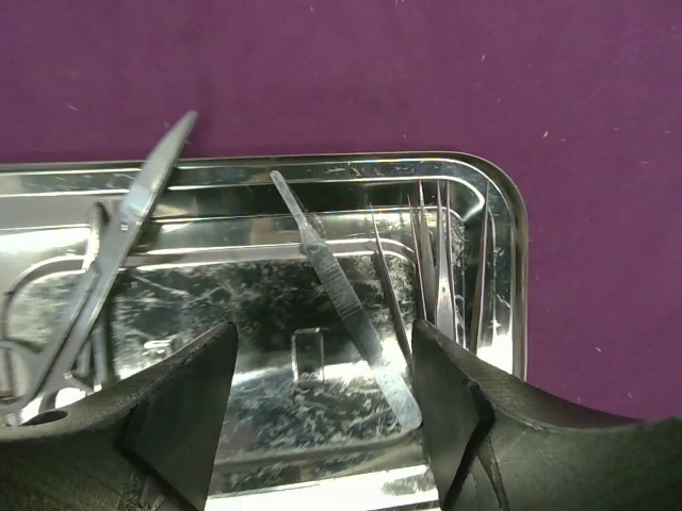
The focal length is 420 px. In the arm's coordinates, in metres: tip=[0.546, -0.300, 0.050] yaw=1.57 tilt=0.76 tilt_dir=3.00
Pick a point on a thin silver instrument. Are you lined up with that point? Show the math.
Thin silver instrument: pixel (327, 268)
Spot straight below the gripper: (319, 312)
Error right in the image ≈ 0.003 m
Error up in the image ≈ 0.019 m
Image right, in the arm's axes = (cos(yaw), sin(yaw)) = (cos(1.57), sin(1.57)) = (0.001, 1.000)
Image up, in the arm's axes = (-sin(yaw), cos(yaw)) = (-1.000, 0.001)
Move = error right · image right + error up · image up = 0.003 · (0.001, 1.000) + 0.019 · (-1.000, 0.001) = (-0.019, 0.003) m
Goal = tip + move = (0.546, -0.300) + (-0.019, 0.003) = (0.527, -0.297) m
Length of the move = √((-0.019)² + 0.003²) = 0.019 m
Lined up (within 0.02 m)? 0.019 < 0.02, so yes
